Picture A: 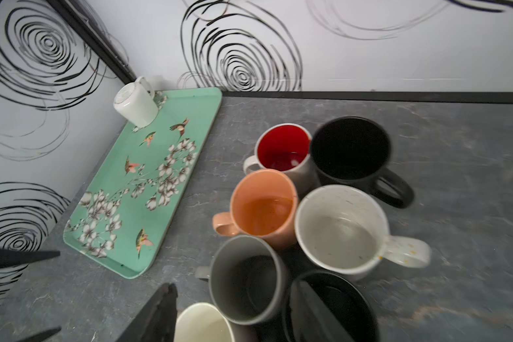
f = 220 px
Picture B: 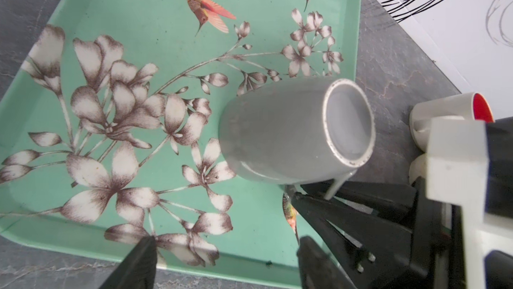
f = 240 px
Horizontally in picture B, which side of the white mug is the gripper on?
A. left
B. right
A
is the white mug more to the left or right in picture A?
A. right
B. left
A
